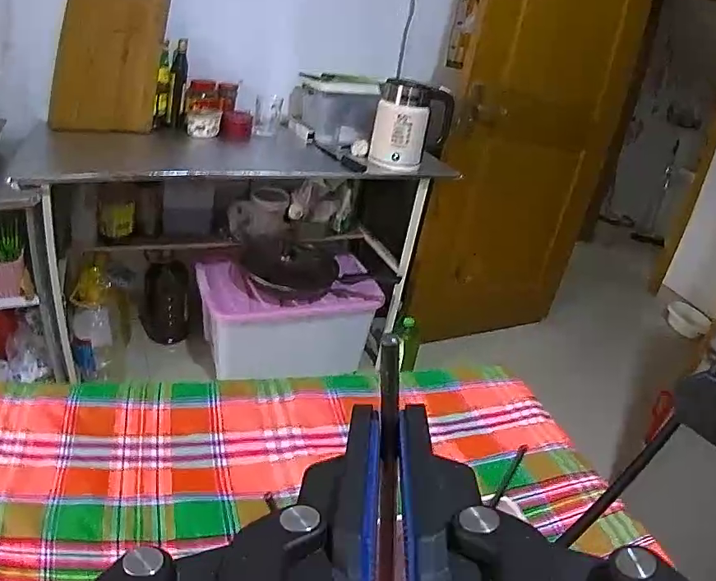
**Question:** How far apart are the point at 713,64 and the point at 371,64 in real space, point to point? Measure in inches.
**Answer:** 105.3

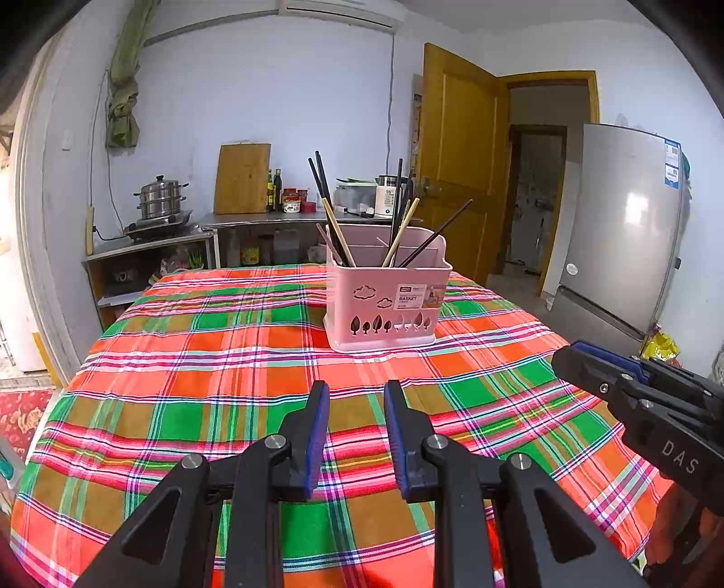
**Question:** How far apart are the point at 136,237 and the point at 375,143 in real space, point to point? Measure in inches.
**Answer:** 61.5

